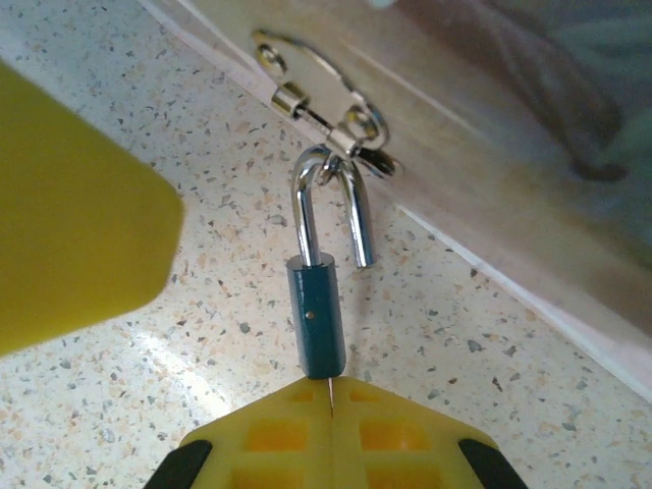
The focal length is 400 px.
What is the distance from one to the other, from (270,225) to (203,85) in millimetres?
59

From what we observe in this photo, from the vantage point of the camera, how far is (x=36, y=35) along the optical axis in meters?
0.162

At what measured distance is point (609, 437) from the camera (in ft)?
0.346

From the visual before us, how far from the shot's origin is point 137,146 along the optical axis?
0.146 metres

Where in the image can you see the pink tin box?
[489, 131]

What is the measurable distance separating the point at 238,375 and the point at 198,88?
102mm

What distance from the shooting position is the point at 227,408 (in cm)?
12.8

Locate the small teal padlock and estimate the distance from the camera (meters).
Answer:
[318,316], 0.086 meters

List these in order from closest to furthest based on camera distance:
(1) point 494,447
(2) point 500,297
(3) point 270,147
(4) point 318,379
(1) point 494,447 < (4) point 318,379 < (2) point 500,297 < (3) point 270,147

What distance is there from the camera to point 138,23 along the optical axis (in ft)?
0.499

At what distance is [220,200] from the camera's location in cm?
13.7

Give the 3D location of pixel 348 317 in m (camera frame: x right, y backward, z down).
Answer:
(0.007, -0.123, 0.021)

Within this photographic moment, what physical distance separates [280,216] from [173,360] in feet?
0.199

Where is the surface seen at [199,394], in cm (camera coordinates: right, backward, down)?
(-4.2, -13.1, 4.8)

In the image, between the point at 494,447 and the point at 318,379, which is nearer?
the point at 494,447

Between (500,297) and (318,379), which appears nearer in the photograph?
(318,379)

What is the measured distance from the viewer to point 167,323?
0.447 ft

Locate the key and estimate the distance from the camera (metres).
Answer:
(331, 392), 0.081 metres

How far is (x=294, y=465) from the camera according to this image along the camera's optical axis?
58 millimetres

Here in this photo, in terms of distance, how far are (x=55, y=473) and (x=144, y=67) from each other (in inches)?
5.91
